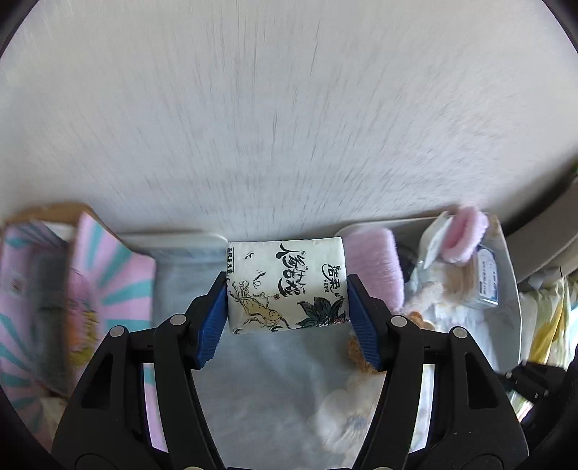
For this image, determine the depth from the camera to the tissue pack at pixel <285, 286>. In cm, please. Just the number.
10.9
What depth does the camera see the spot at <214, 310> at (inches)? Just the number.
3.5
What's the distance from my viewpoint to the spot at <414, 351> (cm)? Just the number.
6.0
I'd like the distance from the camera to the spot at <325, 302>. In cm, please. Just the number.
10.9
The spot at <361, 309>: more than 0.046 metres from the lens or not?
yep
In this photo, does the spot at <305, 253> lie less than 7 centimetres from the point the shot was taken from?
nope
